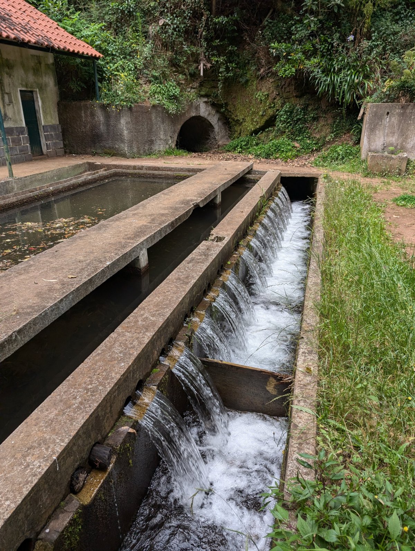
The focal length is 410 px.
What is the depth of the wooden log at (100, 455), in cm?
223.0
